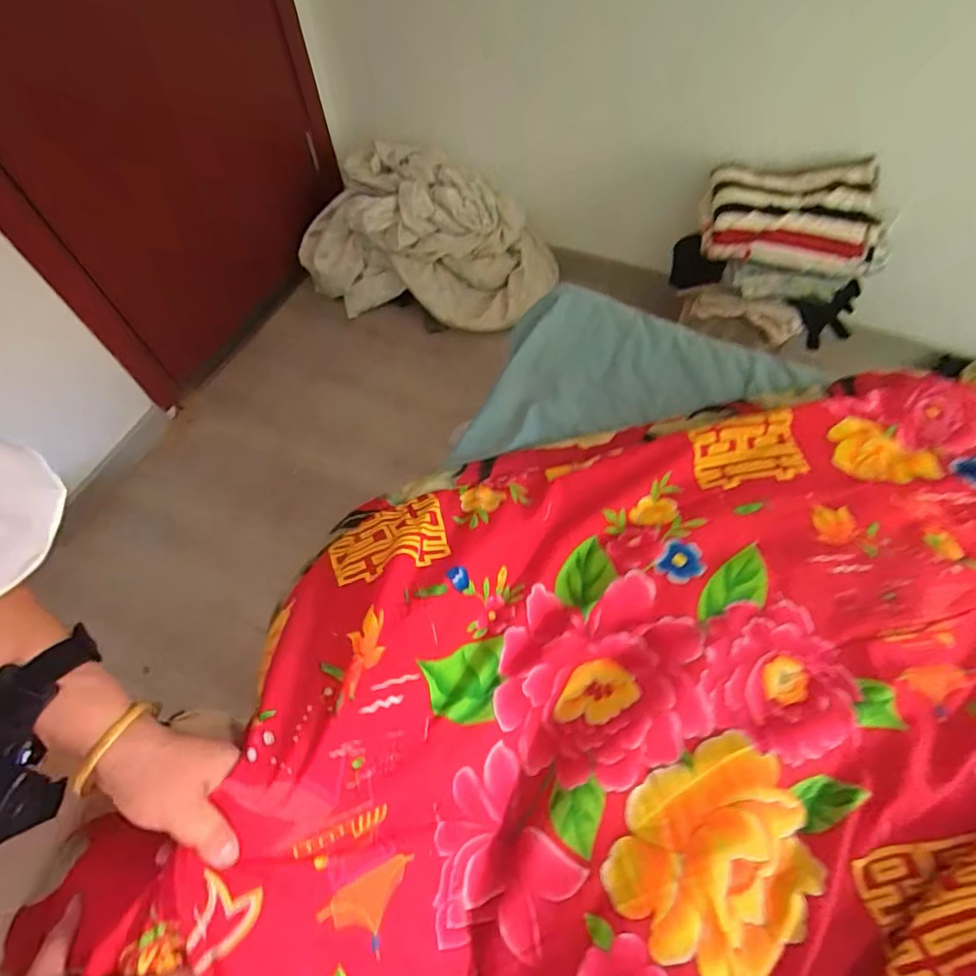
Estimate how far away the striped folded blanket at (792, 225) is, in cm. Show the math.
Edges: (700, 229), (883, 222)
Real size ≈ 38.1 cm
Size in the image = √((883 − 700)² + (229 − 222)²) = 183 px
Focal length ≈ 520 px
Distance = focal length × real size ÷ size in the image = 520 × 38.1 ÷ 183 = 108.3 cm
